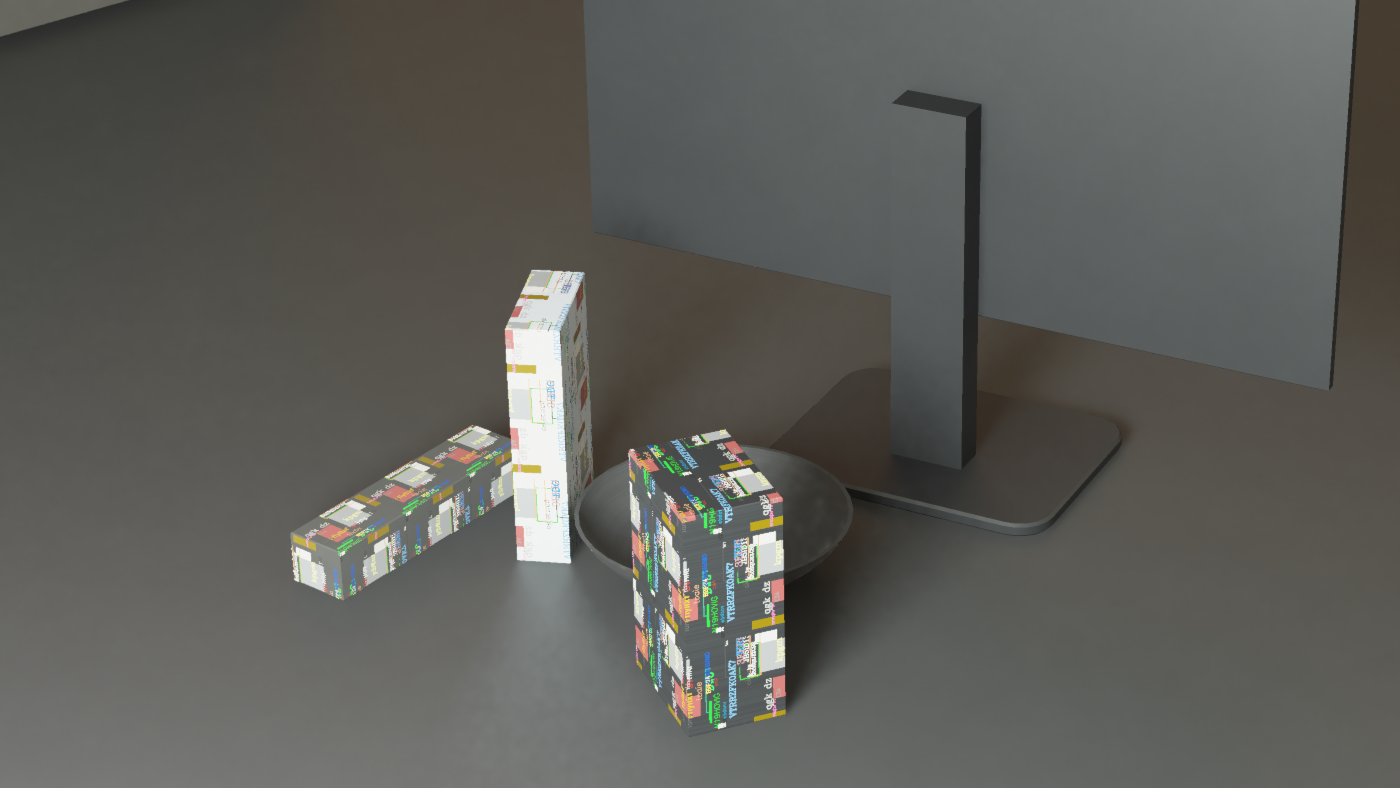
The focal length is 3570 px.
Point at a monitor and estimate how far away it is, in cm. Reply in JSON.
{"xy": [992, 200], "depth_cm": 243.0}
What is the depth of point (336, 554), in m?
2.375
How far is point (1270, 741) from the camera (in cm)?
221.8
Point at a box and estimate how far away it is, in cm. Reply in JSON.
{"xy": [708, 581], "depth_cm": 218.9}
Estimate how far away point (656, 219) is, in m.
2.575
